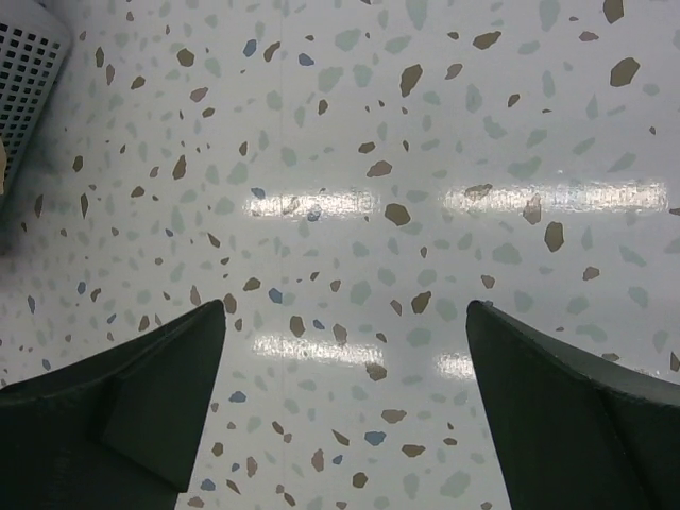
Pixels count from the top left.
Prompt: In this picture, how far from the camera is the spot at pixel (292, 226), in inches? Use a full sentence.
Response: From the lens, the spot at pixel (292, 226) is about 14.1 in away.

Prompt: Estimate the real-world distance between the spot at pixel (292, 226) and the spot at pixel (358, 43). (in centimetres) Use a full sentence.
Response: The estimated distance from the spot at pixel (358, 43) to the spot at pixel (292, 226) is 15.6 cm.

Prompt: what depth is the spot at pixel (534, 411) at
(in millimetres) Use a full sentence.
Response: Looking through the camera, the spot at pixel (534, 411) is about 96 mm away.

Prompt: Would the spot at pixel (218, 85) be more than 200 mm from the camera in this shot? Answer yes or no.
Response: yes

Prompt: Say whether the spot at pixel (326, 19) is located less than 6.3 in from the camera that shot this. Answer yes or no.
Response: no

